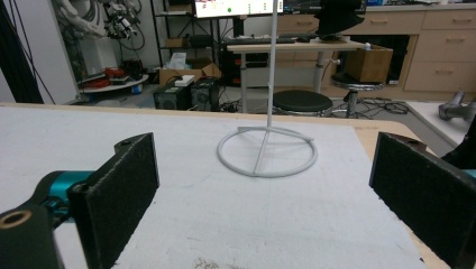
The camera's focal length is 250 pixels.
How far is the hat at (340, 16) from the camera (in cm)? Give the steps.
Actual span ≈ 20.8 cm
Opposite edges: (318, 18), (356, 15)
Span in pixels = √((356 - 318)² + (18 - 15)²) = 38 px
Depth = focal length · actual span / span in pixels = 250 · 20.8 / 38 = 136.8 cm
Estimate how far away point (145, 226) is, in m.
0.221
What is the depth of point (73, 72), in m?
2.483
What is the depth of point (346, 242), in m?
0.201
